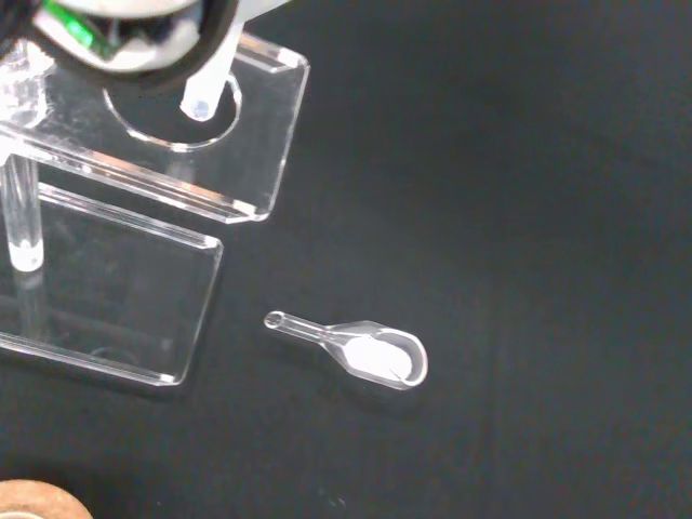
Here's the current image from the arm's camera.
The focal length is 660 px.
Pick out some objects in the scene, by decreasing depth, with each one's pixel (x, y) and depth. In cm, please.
clear plastic scoop: [372, 351], 41.7 cm
white powder: [369, 355], 41.6 cm
clear acrylic rack: [92, 284], 37.6 cm

